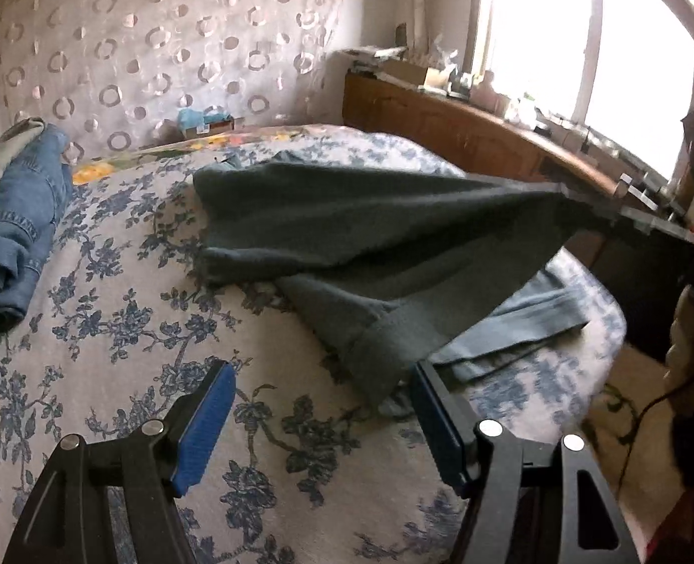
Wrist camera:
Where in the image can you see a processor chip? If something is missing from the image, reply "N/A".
N/A
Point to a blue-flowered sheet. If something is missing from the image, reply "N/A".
(138, 354)
